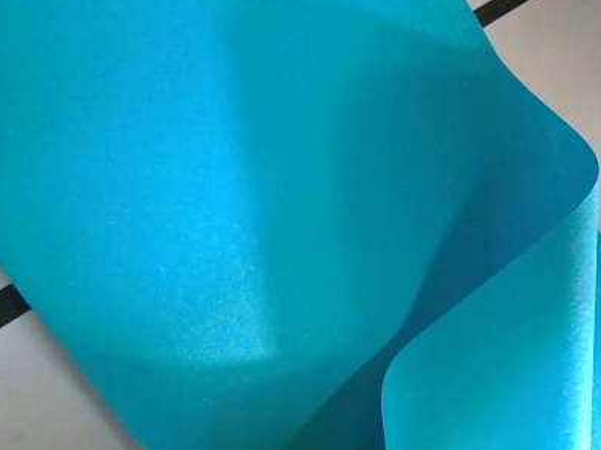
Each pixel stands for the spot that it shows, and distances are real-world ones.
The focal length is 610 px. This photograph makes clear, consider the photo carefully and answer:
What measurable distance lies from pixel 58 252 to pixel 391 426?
0.176 ft

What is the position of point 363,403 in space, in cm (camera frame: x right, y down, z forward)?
(1.0, 2.8, 9.2)

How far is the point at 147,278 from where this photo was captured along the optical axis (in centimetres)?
8.6

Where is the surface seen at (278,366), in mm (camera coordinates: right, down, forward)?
(-3, 21, 89)

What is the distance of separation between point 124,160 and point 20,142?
1.3cm

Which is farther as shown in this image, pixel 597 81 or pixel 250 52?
pixel 597 81

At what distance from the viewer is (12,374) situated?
0.254 ft

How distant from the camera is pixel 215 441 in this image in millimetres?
84

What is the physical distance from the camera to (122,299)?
0.275 ft

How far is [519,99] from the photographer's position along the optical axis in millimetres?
120

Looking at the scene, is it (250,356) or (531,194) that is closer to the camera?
(250,356)

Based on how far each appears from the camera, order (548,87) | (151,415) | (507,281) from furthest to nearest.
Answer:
(548,87) > (507,281) > (151,415)

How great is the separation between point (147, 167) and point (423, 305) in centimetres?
4.9

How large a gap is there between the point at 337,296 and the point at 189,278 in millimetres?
23

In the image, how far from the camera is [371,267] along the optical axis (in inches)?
3.87

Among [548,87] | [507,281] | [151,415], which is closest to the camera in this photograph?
[151,415]

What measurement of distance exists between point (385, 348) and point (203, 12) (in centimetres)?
5.9

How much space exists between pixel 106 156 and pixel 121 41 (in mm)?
17

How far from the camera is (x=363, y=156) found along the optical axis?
102 millimetres

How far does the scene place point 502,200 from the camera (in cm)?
11.1

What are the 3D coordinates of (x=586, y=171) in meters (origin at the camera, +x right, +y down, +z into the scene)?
(0.058, -0.011, 0.117)

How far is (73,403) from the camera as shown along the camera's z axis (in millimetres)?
79
